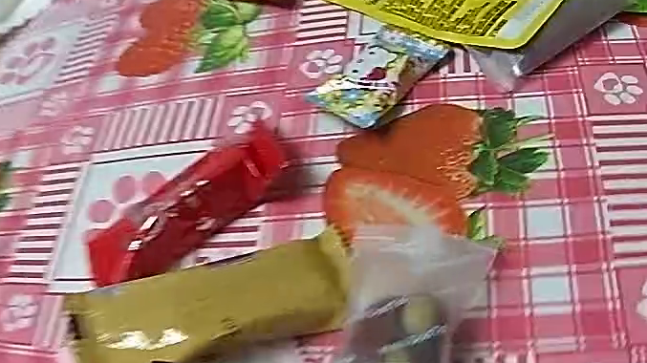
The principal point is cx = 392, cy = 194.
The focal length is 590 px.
(1) Give the 3D coordinates of the red packet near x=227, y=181 relative to the camera origin, in cm, with the axis convention x right, y up, z forward.
Solution: -6.3, 1.0, 20.7
